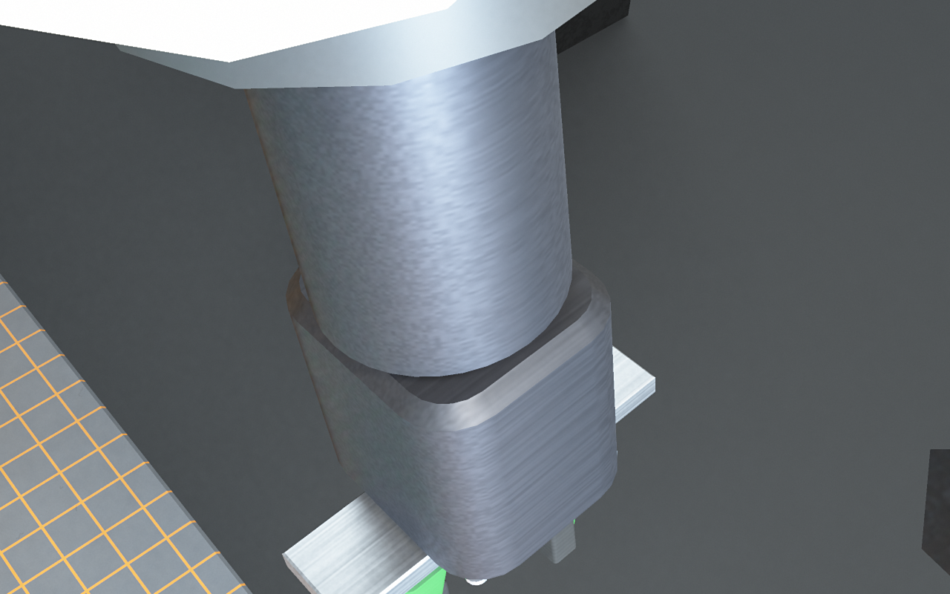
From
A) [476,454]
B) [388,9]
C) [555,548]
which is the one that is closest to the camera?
[388,9]

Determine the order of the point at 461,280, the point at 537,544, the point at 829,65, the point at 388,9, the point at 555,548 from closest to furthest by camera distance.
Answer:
the point at 388,9 < the point at 461,280 < the point at 537,544 < the point at 555,548 < the point at 829,65

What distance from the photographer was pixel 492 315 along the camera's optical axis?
0.194 meters

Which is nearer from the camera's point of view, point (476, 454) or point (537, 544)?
point (476, 454)

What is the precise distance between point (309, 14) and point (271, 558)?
150.1 centimetres

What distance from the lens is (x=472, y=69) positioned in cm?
16.0

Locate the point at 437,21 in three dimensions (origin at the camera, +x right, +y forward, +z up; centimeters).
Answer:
(-0.4, 13.3, 3.0)

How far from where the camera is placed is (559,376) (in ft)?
0.688

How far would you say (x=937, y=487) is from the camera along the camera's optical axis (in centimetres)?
14.1

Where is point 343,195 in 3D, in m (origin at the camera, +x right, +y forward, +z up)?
(-0.019, 0.174, 0.014)

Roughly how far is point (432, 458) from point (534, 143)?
0.198ft

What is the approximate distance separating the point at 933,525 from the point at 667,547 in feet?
4.850

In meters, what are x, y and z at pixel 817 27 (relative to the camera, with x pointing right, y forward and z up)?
(0.629, 2.249, 0.495)

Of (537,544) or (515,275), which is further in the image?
(537,544)

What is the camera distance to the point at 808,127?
208.0 cm

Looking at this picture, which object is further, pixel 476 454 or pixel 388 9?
pixel 476 454

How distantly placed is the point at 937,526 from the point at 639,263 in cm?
175.0

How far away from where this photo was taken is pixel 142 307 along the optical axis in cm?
179.1

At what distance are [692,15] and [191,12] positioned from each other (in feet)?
7.351

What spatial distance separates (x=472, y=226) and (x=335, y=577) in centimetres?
9.7

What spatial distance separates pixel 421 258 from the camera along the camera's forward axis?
0.181 meters

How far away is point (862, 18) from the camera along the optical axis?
89.37 inches

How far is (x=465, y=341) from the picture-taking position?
0.196m
